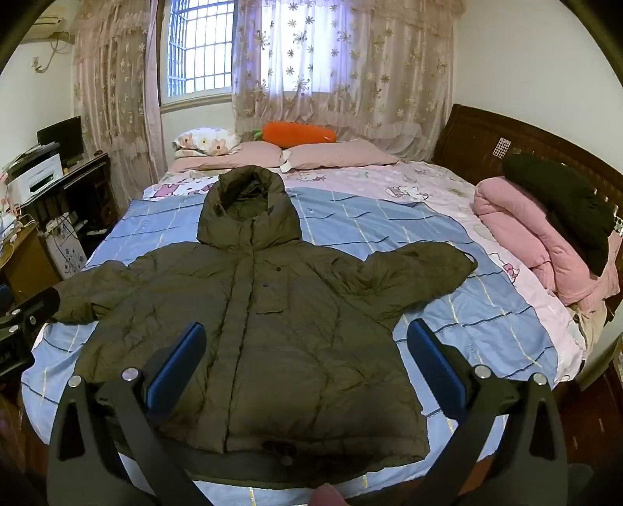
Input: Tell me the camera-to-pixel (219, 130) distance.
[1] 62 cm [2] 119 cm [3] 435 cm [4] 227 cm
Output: [2]
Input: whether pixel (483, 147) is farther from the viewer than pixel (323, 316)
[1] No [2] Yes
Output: [2]
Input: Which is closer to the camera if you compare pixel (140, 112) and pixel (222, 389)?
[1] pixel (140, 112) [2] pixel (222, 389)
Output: [2]
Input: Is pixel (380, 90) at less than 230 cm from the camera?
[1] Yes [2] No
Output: [1]
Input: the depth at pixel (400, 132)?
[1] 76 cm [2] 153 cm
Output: [2]
